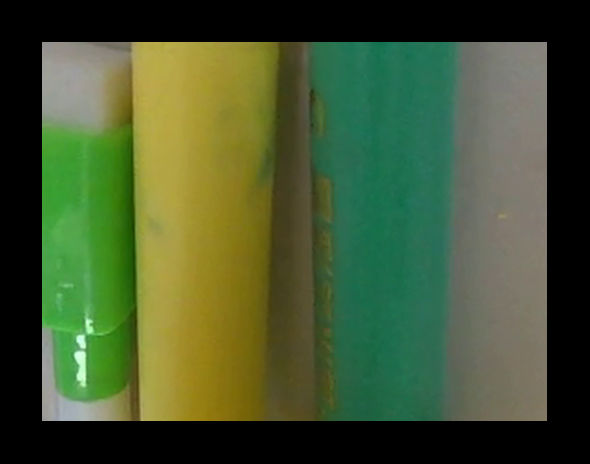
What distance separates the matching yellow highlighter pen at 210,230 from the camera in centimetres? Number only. 7.6
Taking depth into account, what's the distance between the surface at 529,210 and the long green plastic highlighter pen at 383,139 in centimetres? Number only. 2.3
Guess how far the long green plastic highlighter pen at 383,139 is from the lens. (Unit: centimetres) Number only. 6.8
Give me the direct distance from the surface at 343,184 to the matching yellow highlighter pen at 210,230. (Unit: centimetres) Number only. 1.5
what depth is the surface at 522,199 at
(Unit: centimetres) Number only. 7.9
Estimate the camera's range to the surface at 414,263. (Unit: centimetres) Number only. 7.3
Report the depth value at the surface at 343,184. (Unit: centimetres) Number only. 7.0
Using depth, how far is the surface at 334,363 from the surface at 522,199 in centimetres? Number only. 2.8
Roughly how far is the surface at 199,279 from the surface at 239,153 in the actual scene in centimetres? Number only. 1.5
